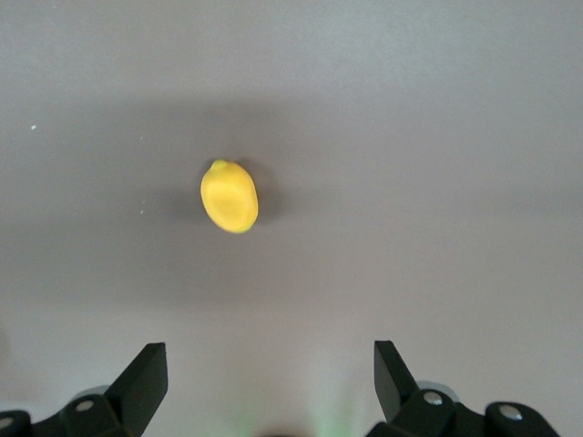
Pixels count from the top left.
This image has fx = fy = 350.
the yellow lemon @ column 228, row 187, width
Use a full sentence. A gripper closing on the yellow lemon @ column 228, row 187 needs an opening of about 6.1 centimeters.
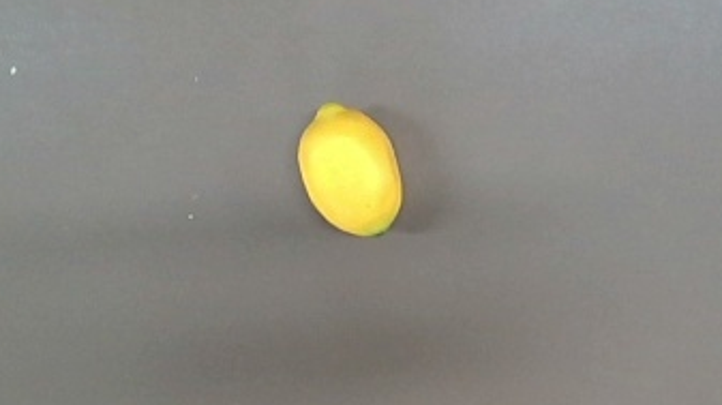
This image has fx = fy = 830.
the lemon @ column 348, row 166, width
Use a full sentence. A gripper closing on the lemon @ column 348, row 166 needs an opening of about 6.0 centimeters.
